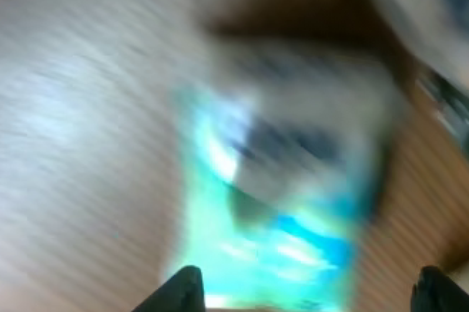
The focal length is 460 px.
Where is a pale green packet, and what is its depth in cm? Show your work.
Position in the image: (290, 114)
Edges: (277, 309), (293, 49)
Size in pixels = sqrt((293 - 277)**2 + (309 - 49)**2) = 260 px
Real size ~ 6.8 cm
Distance = focal length * real size / size in pixels = 460 * 6.8 / 260 = 12.0 cm
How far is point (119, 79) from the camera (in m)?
0.124
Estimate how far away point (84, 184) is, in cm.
14.6
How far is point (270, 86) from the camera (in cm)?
11.5
